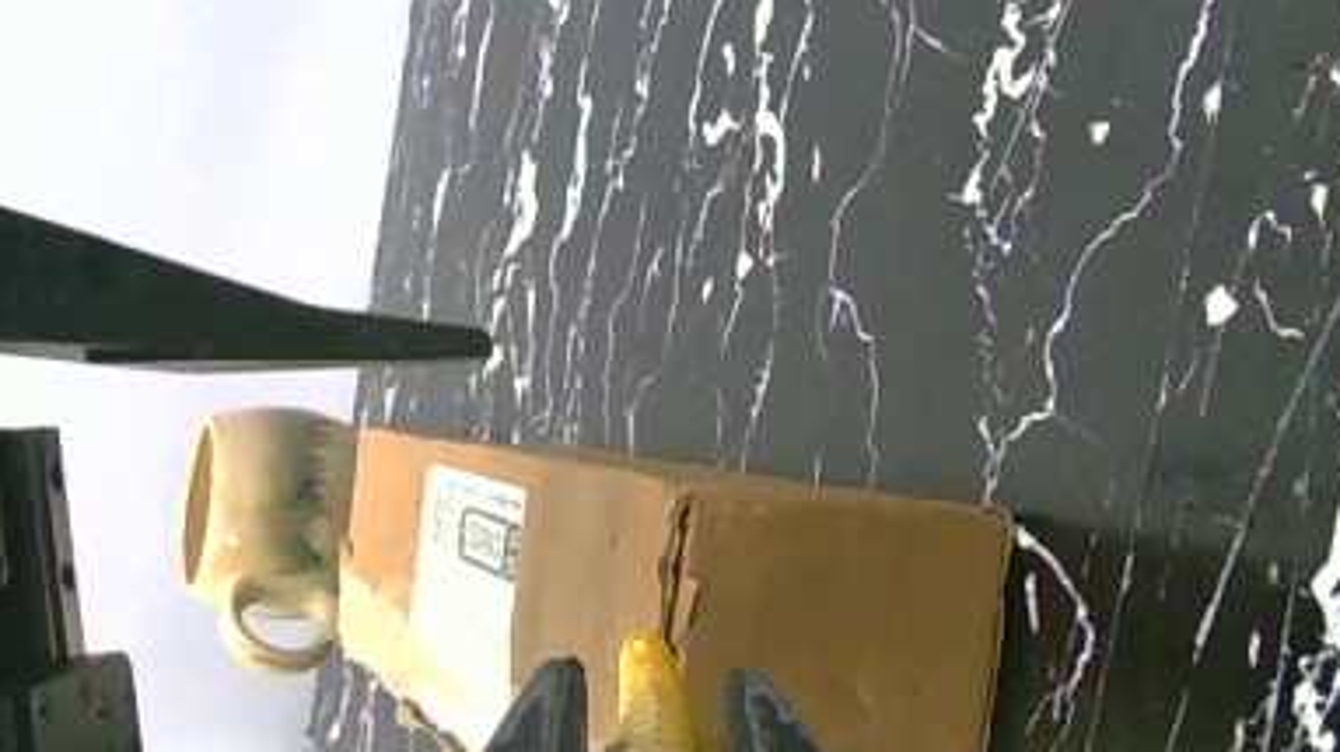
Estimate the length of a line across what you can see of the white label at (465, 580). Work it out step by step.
True size ≈ 4.9 cm
Edge pixels: (459, 681), (472, 479)
Apparent size = √((472 - 459)² + (681 - 479)²) = 202 px
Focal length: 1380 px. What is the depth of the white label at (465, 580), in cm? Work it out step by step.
Depth = focal length · true size / apparent size = 1380 · 4.9 / 202 = 33.5 cm
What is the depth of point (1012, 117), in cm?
28.1
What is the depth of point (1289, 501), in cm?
21.1
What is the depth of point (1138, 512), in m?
0.24
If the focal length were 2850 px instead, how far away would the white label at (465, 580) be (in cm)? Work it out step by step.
Depth = focal length · true size / apparent size = 2850 · 4.9 / 202 = 69.1 cm
